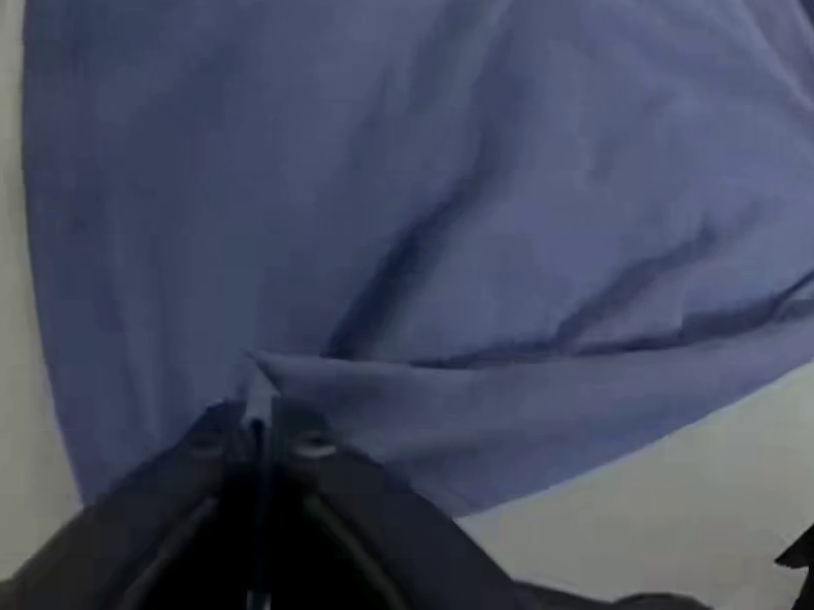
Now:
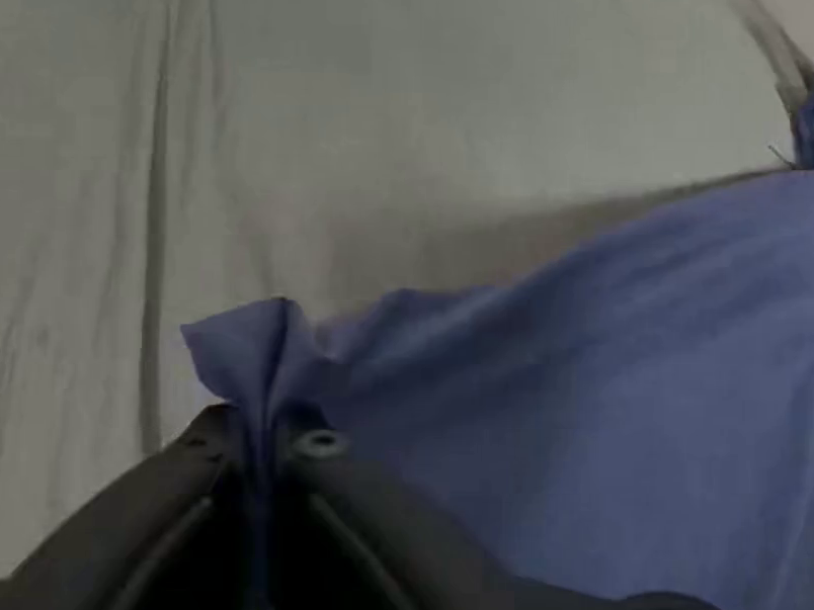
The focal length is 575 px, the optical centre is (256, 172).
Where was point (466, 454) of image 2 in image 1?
out of view
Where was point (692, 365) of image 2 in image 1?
out of view
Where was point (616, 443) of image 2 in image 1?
out of view
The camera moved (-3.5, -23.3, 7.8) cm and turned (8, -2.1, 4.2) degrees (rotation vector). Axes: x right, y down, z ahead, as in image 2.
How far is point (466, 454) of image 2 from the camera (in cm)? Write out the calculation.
In image 1: out of view, so can't triangulate
Depth ≈ 17.7 cm
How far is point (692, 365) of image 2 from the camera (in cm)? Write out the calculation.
In image 1: out of view, so can't triangulate
Depth ≈ 20.4 cm
